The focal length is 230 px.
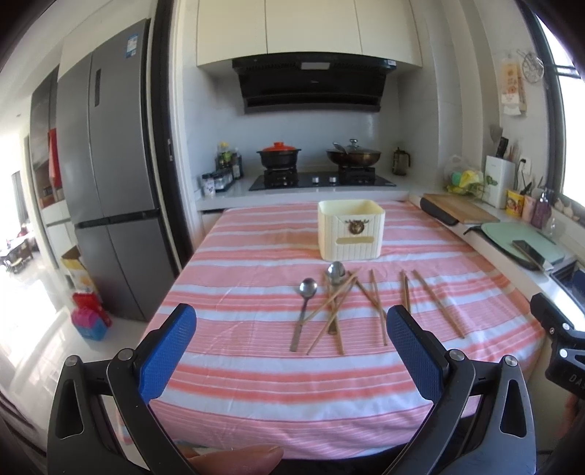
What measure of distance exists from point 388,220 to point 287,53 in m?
0.961

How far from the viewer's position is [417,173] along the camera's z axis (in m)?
1.204

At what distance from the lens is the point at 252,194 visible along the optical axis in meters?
1.009

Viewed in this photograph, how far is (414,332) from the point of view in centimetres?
8.3

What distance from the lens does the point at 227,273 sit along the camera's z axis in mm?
541

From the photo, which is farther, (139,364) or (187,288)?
(187,288)

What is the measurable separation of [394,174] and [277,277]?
4.139ft

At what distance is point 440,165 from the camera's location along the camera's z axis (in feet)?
3.213

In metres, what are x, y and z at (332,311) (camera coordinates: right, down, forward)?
(0.079, 0.130, 0.405)

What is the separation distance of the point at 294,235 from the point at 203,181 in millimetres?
592

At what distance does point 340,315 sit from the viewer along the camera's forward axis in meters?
0.397

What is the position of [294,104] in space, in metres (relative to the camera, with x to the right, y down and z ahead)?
(0.027, -0.854, 1.219)

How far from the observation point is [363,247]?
0.546 metres

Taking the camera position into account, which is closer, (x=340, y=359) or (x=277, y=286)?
(x=340, y=359)

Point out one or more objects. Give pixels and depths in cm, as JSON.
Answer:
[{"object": "lidded wok", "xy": [354, 155], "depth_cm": 107.1}, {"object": "cream ribbed box", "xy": [351, 230], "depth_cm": 52.5}, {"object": "grey fridge", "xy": [106, 172], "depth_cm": 84.3}, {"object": "red lid", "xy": [279, 147], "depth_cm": 115.1}]

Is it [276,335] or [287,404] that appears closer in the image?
[287,404]

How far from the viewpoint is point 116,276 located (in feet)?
3.688

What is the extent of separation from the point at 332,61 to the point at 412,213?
871 millimetres
